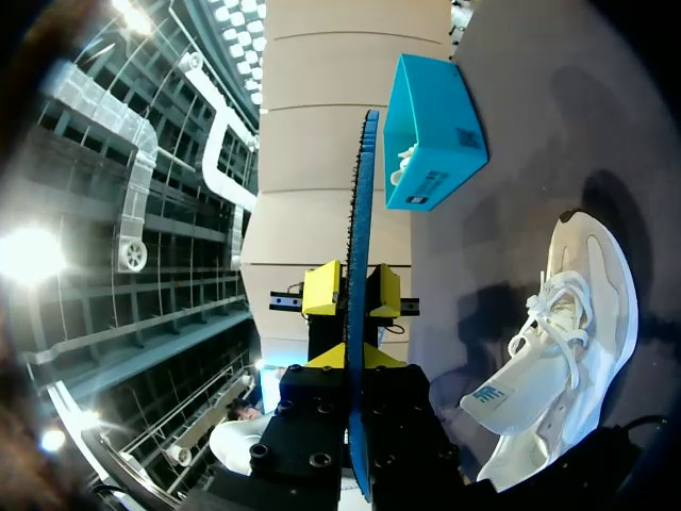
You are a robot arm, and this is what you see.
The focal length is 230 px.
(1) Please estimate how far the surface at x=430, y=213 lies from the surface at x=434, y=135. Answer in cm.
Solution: Approx. 36.3 centimetres
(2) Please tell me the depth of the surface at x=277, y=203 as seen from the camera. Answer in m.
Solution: Approx. 1.878 metres
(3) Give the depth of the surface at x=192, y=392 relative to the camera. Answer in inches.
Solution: Approx. 167.5 inches
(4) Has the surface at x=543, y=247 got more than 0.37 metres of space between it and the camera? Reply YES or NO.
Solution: NO
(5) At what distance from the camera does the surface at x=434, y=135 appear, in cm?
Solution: Approx. 32.1 centimetres
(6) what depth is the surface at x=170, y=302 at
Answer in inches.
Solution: Approx. 164.0 inches
